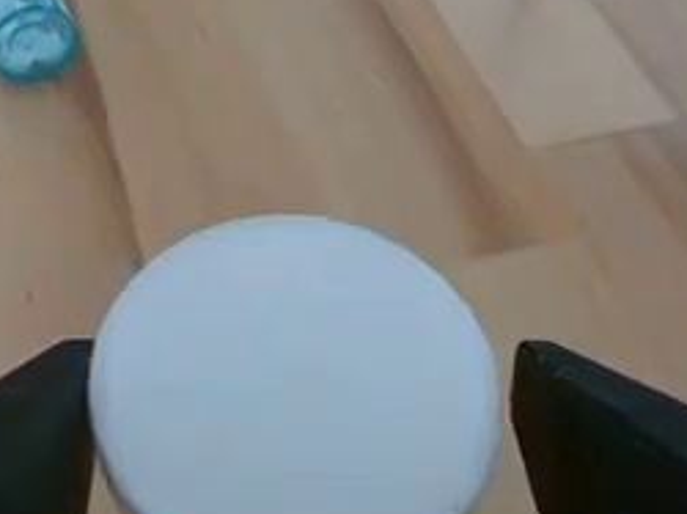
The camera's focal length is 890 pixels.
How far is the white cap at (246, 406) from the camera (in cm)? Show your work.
True span ≈ 4.3 cm
Endpoints: (92, 406), (498, 406)
Span in the image = 498 − 92 = 406 px
Depth = focal length × true span ÷ span in the image = 890 × 4.3 ÷ 406 = 9.4 cm
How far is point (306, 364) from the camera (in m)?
0.096
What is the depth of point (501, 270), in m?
0.186
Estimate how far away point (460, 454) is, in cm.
9.0
